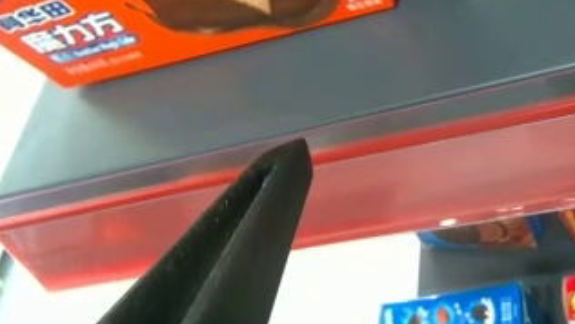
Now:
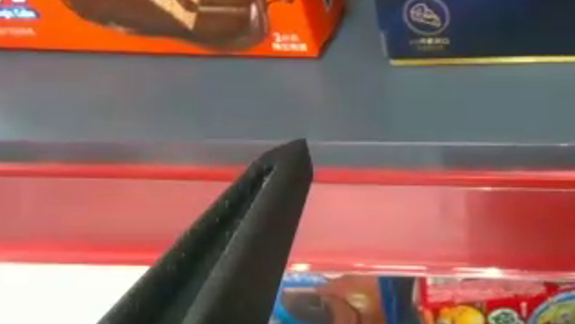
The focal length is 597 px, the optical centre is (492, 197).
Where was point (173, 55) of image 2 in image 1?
[262, 42]
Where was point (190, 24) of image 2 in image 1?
[266, 8]
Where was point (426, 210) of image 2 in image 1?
[541, 145]
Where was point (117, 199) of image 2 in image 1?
hidden
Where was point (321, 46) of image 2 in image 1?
out of view
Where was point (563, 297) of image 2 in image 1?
out of view
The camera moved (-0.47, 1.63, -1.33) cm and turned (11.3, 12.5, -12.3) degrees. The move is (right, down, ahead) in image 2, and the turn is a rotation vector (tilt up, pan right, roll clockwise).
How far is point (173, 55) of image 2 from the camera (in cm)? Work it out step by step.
In image 1: (262, 42)
Lens distortion: small
With the camera's turn undone = (262, 42) rotated by (-11.3, -12.5, 12.3) degrees = (141, 90)
Shift in y = 90 - 55 = 35 px
Pixels from centre = 90 - 197 = -107 px
Depth = (focal length * move down - pixels from centre * move ahead) / shift = (597 * 1.63 - (-107) * (-1.33)) / 35 = (973.11 - 142.31) / 35 = 830.8 / 35 = 23.7 cm
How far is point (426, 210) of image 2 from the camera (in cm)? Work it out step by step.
In image 1: (541, 145)
Lens distortion: small
With the camera's turn undone = (541, 145) rotated by (-11.3, -12.5, 12.3) degrees = (408, 260)
Shift in y = 260 - 210 = 50 px
Pixels from centre = 260 - 197 = 63 px
Depth = (focal length * move down - pixels from centre * move ahead) / shift = (597 * 1.63 - 63 * (-1.33)) / 50 = (973.11 - (-83.79)) / 50 = 1056.9 / 50 = 21.1 cm
